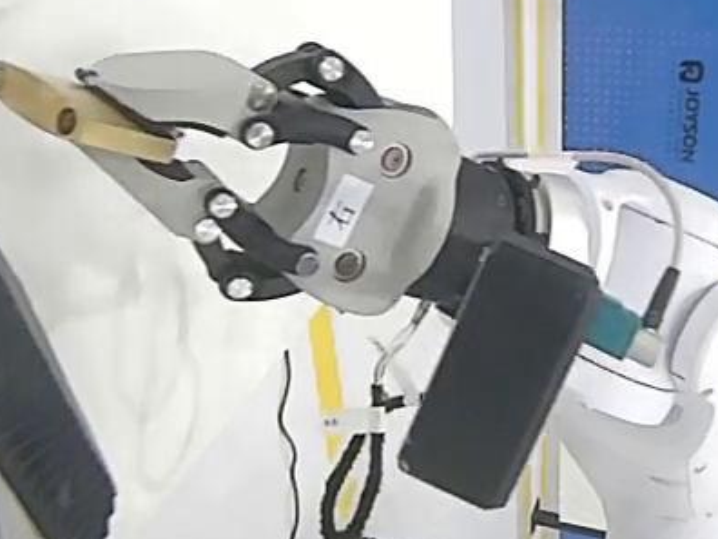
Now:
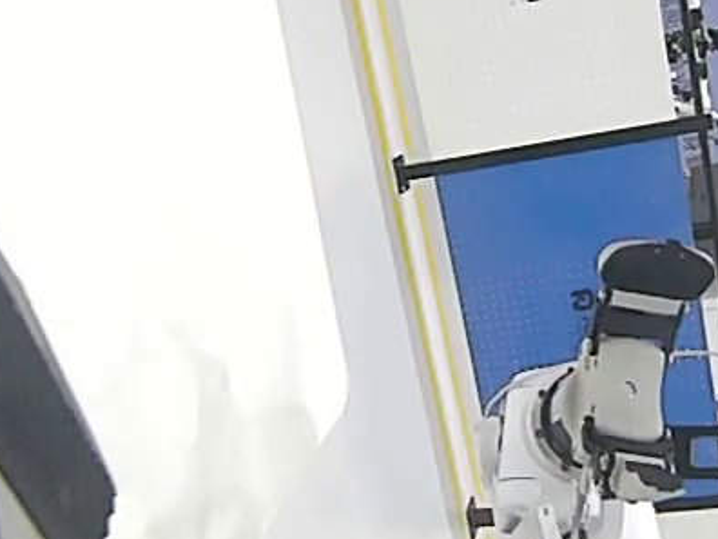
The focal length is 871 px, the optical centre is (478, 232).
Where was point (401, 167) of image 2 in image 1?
out of view
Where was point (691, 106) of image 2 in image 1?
out of view
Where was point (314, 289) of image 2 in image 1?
[438, 20]
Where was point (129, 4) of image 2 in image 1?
out of view
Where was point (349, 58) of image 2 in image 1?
out of view
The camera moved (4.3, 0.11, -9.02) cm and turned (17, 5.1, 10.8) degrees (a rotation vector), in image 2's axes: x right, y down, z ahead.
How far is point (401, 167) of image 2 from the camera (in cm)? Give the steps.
Same point in image 1: out of view, so can't triangulate
Depth ≈ 321.7 cm
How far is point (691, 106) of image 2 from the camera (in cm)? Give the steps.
Same point in image 1: out of view, so can't triangulate
Depth ≈ 303.8 cm
